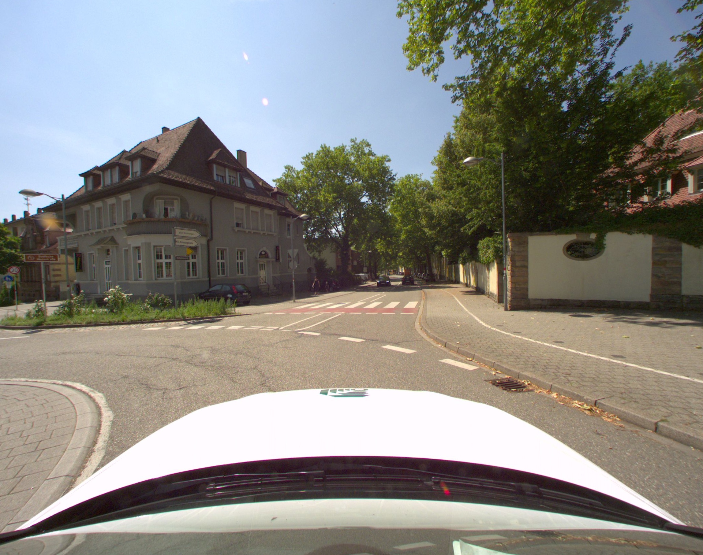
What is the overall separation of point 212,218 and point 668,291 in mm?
24349

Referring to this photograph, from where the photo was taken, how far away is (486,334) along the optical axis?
22.7 ft

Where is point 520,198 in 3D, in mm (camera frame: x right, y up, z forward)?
(6702, 3094, 12070)

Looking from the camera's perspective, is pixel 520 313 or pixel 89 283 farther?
pixel 89 283

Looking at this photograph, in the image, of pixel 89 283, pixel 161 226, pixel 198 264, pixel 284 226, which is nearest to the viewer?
pixel 161 226

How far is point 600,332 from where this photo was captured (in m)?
6.74

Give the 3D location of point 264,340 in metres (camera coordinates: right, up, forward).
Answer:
(-2.26, -1.61, 7.61)

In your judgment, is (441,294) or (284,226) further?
(284,226)

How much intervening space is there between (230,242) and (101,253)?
967 cm

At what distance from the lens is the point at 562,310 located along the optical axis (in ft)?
34.6

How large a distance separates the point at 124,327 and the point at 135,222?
1091cm

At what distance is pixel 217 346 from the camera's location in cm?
696

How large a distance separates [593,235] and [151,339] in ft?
47.6

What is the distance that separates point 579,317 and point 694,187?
16668 millimetres

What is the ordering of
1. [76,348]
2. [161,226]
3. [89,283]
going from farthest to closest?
[89,283] → [161,226] → [76,348]

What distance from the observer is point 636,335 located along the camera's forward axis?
21.1 ft

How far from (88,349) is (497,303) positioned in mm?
14816

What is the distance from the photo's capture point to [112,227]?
69.1ft

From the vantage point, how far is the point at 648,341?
19.5ft

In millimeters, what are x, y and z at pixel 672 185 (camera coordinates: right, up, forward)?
(19232, 5478, 18591)

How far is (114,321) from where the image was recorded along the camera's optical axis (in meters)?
11.0

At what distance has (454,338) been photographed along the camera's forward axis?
264 inches
